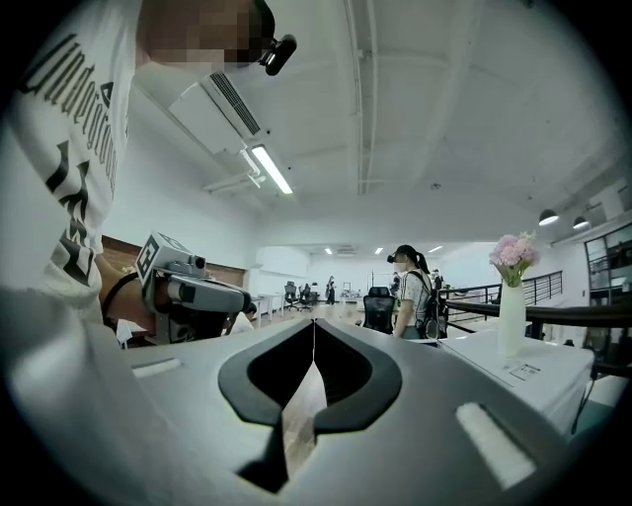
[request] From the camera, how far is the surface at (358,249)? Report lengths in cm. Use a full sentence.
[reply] The image puts the surface at (358,249) at a depth of 467 cm.
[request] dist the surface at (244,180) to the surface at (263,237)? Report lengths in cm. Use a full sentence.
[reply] Measured point to point, the surface at (244,180) and the surface at (263,237) are 192 cm apart.
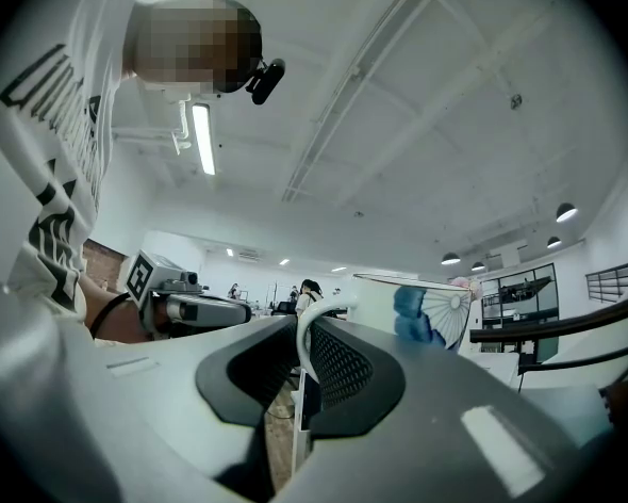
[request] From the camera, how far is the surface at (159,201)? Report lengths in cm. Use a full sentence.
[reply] The image puts the surface at (159,201) at a depth of 248 cm.
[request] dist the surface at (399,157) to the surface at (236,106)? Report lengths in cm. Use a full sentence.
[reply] Measured point to point, the surface at (399,157) and the surface at (236,106) are 257 cm apart.
